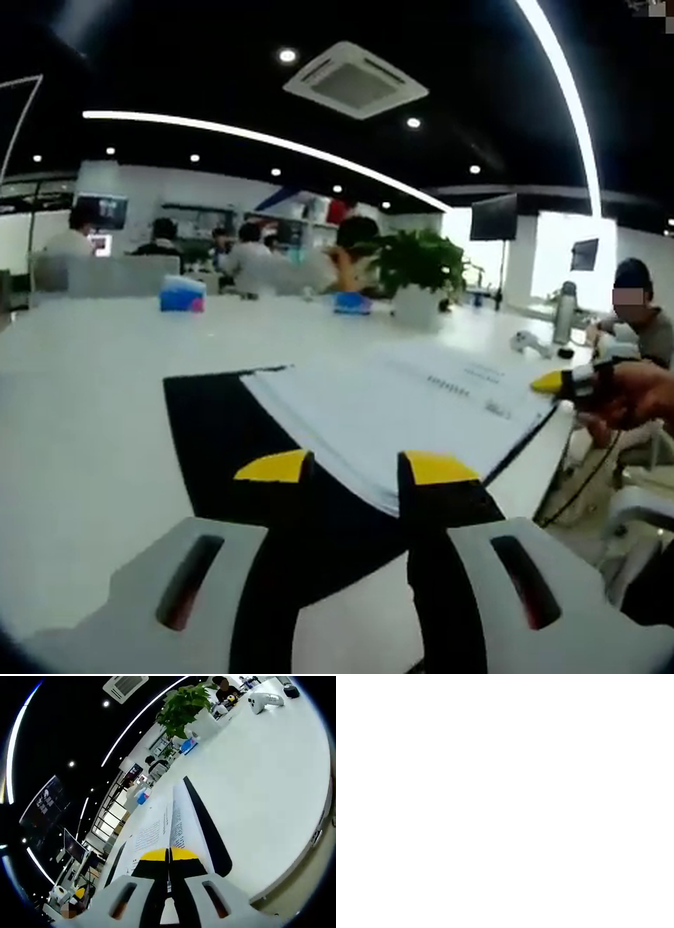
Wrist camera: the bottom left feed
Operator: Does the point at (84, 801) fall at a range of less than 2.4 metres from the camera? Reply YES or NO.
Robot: NO.
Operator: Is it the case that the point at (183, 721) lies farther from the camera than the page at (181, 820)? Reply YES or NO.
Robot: YES.
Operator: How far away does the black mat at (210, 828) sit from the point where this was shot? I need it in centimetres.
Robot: 11.6 centimetres.
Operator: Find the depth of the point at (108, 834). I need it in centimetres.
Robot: 510.9 centimetres.
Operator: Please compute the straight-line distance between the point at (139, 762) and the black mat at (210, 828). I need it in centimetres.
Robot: 544.0 centimetres.
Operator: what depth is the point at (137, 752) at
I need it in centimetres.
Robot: 489.8 centimetres.
